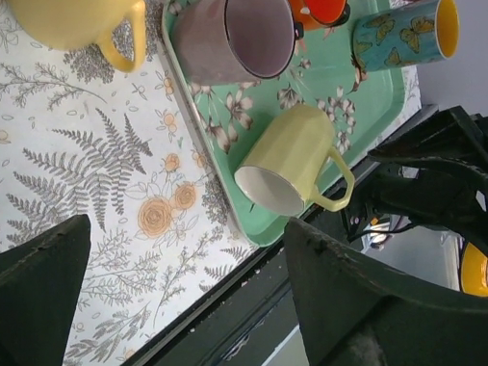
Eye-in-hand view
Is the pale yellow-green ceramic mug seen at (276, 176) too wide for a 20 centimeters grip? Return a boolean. false
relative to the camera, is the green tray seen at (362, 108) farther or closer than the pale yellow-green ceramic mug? farther
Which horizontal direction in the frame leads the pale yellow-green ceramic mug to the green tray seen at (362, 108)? right
